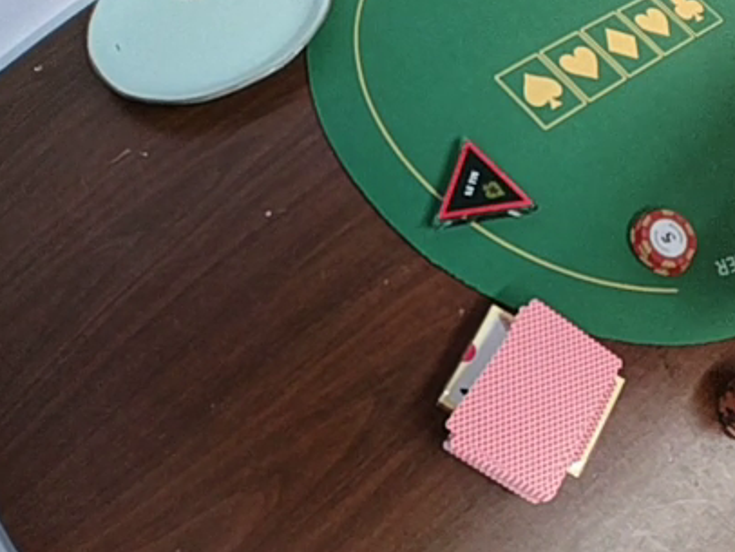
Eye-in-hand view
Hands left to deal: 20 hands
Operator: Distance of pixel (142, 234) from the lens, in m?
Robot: 0.397
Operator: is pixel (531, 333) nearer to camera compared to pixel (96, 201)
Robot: yes
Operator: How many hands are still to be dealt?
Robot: 20 hands
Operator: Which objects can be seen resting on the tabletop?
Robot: There is a green card-game mat with a triangular marker and a red and white chip on it, a stack of cards, and part of a pale blue dish.
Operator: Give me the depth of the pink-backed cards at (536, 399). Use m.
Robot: 0.313
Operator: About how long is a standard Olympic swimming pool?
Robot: 50 meters
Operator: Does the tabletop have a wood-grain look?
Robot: Yes, the tabletop has a wood-grain look.
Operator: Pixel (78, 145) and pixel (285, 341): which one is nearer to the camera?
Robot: pixel (285, 341)
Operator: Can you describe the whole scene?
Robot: A dark brown table is set up for a card game, with a rounded green mat printed with gold card suits. A black triangle with a red border and a red and white chip sit on the mat, and a pile of pink-backed cards lies beside it. Part of a pale blue dish shows at the top left.
